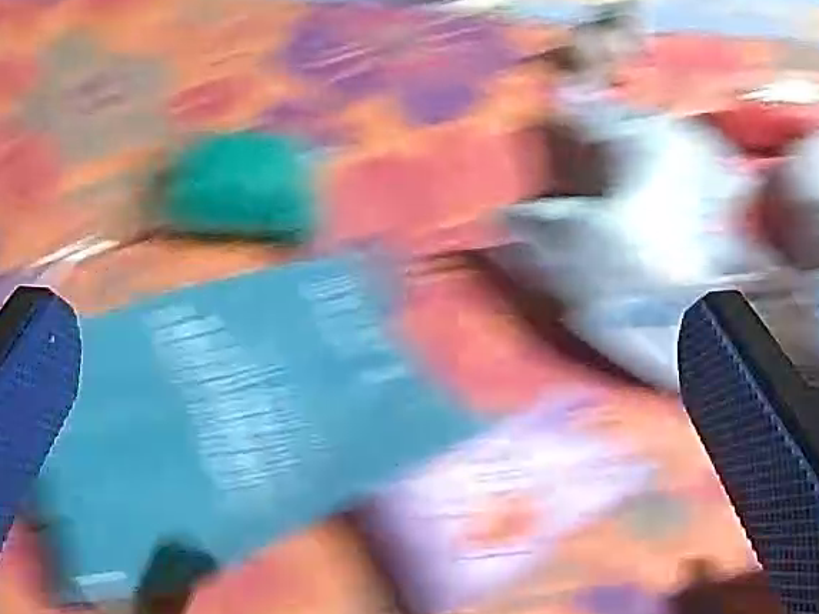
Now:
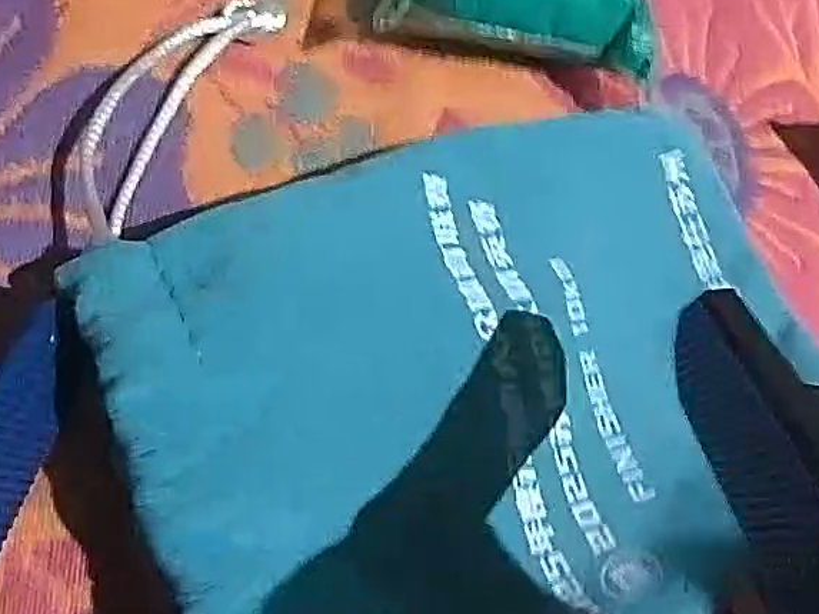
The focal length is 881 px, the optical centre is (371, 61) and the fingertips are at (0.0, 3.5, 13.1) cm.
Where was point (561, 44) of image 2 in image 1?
[258, 228]
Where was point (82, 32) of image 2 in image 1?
[11, 253]
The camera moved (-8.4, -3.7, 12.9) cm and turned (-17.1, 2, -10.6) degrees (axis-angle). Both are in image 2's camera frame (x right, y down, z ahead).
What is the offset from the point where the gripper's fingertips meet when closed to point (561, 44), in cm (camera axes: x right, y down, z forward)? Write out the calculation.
In image 1: (258, 228)
Lens distortion: small
With the camera's turn undone = (258, 228) rotated by (17.1, -2, 10.6) degrees = (223, -62)
Disparity in x = 223 - 561 = -338 px
Pixels from centre = 223 - 371 = -148 px
Depth = (focal length * move right - pixels from centre * move ahead) / disparity = (881 * (-8.4) - (-148) * 12.9) / (-338) = (-7400.4 - (-1909.2)) / (-338) = -5491.2 / (-338) = 16.2 cm
Right of the camera = (x - centre x) * depth / focal length = (561 - 371) * 16.2 / 881 = 3.5 cm
Down from the camera = (y - centre y) * depth / focal length = (44 - 61) * 16.2 / 881 = -0.3 cm
From the fingertips = (right, down, depth) - fingertips = (3.5, -0.3, 16.2) - (0.0, 3.5, 13.1) = (3.5, -3.8, 3.1) cm
Between the fingers? no
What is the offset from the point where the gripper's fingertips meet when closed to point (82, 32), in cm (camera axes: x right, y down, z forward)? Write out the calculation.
In image 1: (11, 253)
Lens distortion: too large to triangulate
Depth by eye ~ 14.2 cm
Right of the camera = (x - centre x) * depth / focal length = (82 - 371) * 14.2 / 881 = -4.7 cm
Down from the camera = (y - centre y) * depth / focal length = (32 - 61) * 14.2 / 881 = -0.5 cm
From the fingertips = (right, down, depth) - fingertips = (-4.7, -0.5, 14.2) - (0.0, 3.5, 13.1) = (-4.7, -4.0, 1.1) cm
Between the fingers? no
